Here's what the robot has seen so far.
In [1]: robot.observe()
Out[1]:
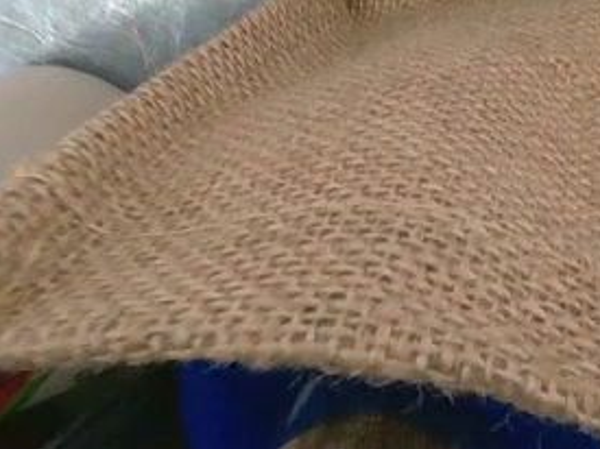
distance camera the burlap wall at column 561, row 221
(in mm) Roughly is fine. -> 92 mm
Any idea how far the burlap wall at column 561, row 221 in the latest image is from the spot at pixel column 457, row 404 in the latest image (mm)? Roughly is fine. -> 24 mm
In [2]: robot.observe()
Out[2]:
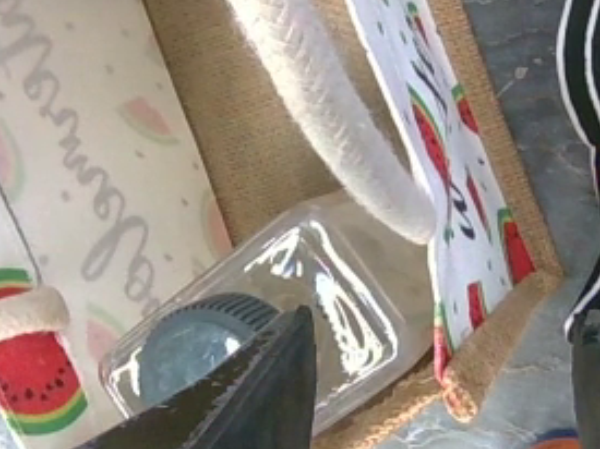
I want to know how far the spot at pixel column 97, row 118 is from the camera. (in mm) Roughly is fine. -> 316 mm
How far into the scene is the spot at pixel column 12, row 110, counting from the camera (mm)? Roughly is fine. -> 285 mm
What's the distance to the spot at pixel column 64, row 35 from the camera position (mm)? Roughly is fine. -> 319 mm
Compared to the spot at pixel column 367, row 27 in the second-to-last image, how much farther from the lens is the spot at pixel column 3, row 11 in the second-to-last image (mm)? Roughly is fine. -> 56 mm
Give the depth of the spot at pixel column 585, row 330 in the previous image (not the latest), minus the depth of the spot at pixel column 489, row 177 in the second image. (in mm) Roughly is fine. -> -243 mm
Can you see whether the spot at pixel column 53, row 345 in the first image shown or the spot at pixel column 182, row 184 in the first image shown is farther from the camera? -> the spot at pixel column 182, row 184 in the first image shown
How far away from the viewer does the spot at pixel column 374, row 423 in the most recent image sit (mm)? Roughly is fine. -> 201 mm
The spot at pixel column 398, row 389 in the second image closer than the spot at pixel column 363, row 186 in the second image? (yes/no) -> no
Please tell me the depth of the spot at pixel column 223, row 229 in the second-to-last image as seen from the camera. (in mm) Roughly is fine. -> 94 mm
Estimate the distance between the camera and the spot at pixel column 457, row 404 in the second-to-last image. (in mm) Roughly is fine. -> 88 mm
